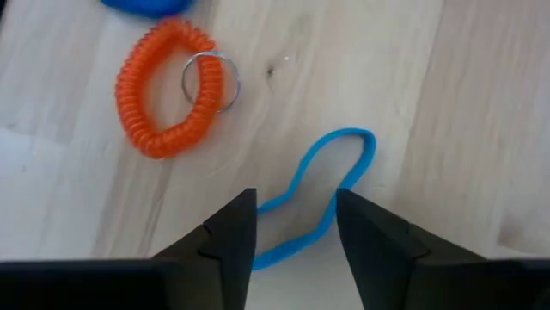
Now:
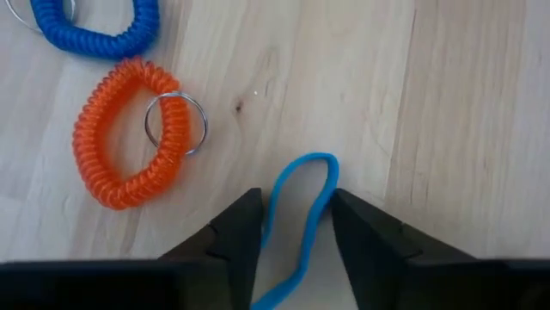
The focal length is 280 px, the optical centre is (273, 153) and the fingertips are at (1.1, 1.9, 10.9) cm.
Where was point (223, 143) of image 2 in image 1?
[254, 103]
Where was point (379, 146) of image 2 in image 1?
[400, 121]
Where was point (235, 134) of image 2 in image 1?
[265, 96]
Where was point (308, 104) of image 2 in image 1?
[336, 78]
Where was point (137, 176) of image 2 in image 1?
[173, 129]
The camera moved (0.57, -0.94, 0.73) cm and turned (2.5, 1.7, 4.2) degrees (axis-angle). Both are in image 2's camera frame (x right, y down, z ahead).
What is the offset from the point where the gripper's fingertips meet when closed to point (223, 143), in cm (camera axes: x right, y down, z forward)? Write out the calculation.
Same point in image 1: (254, 103)
Lens distortion: small
Without the rotation = (254, 103) rotated by (-2.5, -1.7, -4.2) degrees = (243, 117)
Shift in y = 117 - 143 = -26 px
Pixels from centre = 117 - 153 = -36 px
Depth = (focal length · move down - pixels from centre · move ahead) / shift = (280 · (-0.94) - (-36) · 0.73) / (-26) = (-263.2 - (-26.28)) / (-26) = -236.92 / (-26) = 9.1 cm
Right of the camera = (x - centre x) · depth / focal length = (223 - 273) · 9.1 / 280 = -1.6 cm
Down from the camera = (y - centre y) · depth / focal length = (143 - 153) · 9.1 / 280 = -0.3 cm
Offset = (right, down, depth) - fingertips = (-1.6, -0.3, 9.1) - (1.1, 1.9, 10.9) = (-2.7, -2.2, -1.8) cm
Would closing now pinch that exact spot? no
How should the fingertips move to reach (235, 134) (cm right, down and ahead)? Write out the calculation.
Same point in image 1: (265, 96)
Lens distortion: small
Without the rotation = (265, 96) rotated by (-2.5, -1.7, -4.2) degrees = (253, 110)
Shift in y = 110 - 134 = -24 px
Pixels from centre = 110 - 153 = -43 px
Depth = (focal length · move down - pixels from centre · move ahead) / shift = (280 · (-0.94) - (-43) · 0.73) / (-24) = (-263.2 - (-31.39)) / (-24) = -231.81 / (-24) = 9.7 cm
Right of the camera = (x - centre x) · depth / focal length = (235 - 273) · 9.7 / 280 = -1.3 cm
Down from the camera = (y - centre y) · depth / focal length = (134 - 153) · 9.7 / 280 = -0.7 cm
Offset = (right, down, depth) - fingertips = (-1.3, -0.7, 9.7) - (1.1, 1.9, 10.9) = (-2.4, -2.6, -1.2) cm
Would closing now pinch that exact spot? no
